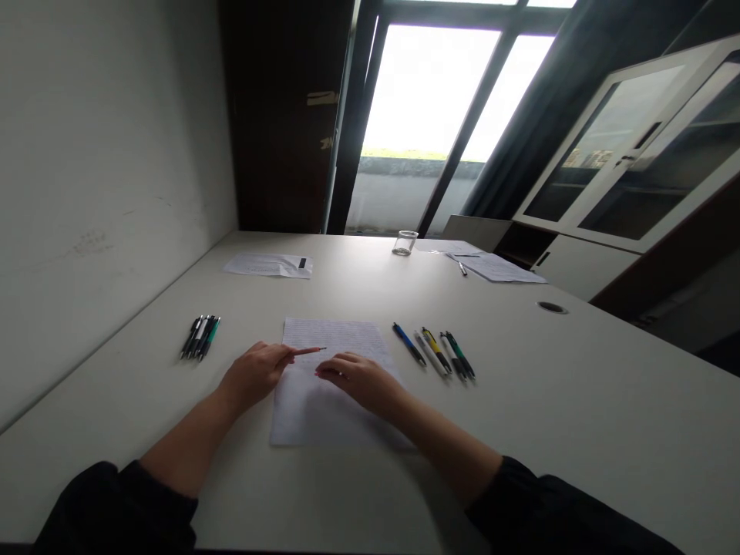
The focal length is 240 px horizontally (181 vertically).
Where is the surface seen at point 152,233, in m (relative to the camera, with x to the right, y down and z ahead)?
(-0.517, -0.142, 0.462)

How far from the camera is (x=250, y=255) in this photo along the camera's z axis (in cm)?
81.6

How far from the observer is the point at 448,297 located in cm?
77.5

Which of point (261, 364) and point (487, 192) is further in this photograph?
point (487, 192)

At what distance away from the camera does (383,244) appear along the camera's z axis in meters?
1.158

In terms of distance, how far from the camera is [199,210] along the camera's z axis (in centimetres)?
69.8

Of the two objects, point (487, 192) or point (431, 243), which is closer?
point (431, 243)

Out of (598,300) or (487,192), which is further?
(487,192)

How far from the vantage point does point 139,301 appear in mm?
435

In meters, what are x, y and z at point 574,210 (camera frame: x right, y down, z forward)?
(1.162, -0.530, 1.823)

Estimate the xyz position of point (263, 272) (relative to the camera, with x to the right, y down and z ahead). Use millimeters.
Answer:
(-334, -23, 705)

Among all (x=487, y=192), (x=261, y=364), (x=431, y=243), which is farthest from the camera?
(x=487, y=192)

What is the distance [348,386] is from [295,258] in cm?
62.3

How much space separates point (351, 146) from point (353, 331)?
1903mm

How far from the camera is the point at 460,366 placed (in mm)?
501

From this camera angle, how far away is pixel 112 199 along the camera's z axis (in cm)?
35.6

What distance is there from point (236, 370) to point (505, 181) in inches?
95.62

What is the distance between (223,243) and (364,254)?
602 mm

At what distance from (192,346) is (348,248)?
76.9 centimetres

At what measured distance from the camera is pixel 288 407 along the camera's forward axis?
0.336 m

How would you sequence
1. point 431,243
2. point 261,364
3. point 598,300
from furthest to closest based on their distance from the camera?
point 598,300
point 431,243
point 261,364

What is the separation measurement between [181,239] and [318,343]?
0.571 m

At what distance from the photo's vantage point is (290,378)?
383 millimetres
